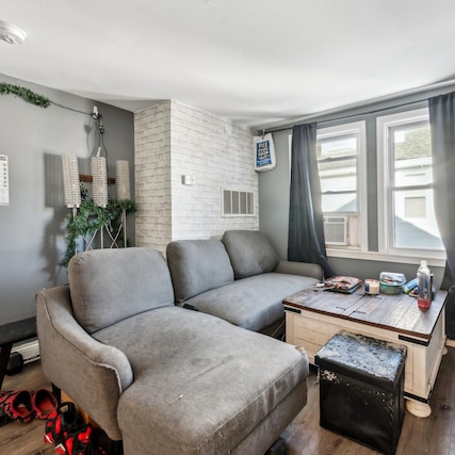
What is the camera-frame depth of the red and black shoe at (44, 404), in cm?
173.6
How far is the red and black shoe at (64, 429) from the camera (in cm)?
138.0
